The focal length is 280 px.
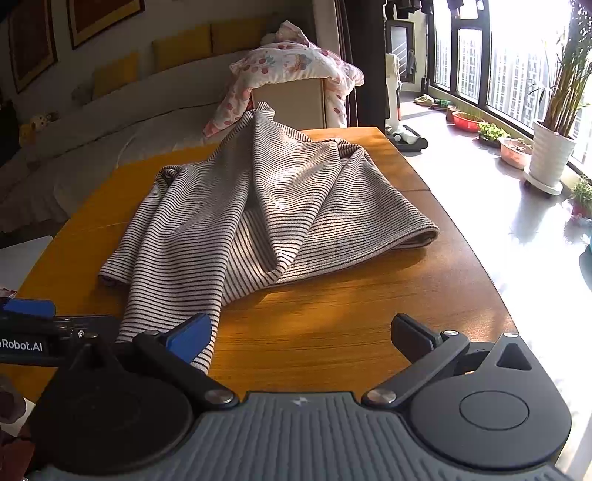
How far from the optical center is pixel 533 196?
1.23 meters

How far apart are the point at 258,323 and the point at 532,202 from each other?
1765 millimetres

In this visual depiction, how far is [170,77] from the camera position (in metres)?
1.26

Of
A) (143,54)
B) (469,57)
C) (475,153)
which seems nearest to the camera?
(143,54)

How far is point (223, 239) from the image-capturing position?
0.22 meters

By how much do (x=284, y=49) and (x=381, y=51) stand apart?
0.69m

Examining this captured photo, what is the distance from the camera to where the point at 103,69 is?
1211 millimetres

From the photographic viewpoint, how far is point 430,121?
2260 millimetres

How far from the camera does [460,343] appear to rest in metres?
0.08

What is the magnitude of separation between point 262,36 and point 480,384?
1.66 m

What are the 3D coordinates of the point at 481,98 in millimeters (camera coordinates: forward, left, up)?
(2108, -1907, 1594)

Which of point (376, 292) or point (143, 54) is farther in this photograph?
point (143, 54)

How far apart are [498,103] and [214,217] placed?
117.26 inches

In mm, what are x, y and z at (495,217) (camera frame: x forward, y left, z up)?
(1134, -982, 167)

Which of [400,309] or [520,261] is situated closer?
[400,309]

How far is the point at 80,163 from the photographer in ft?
3.31

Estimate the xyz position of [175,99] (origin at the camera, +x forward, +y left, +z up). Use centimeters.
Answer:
(132.0, 72.9, 88.4)

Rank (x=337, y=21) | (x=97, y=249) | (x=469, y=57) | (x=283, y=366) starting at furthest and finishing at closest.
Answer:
(x=469, y=57), (x=337, y=21), (x=97, y=249), (x=283, y=366)

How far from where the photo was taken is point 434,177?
1439 millimetres

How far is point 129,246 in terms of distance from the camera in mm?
245

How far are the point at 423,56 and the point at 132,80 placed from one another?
364.8 centimetres

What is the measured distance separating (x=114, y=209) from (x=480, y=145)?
2.42 m

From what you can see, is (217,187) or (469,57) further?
(469,57)
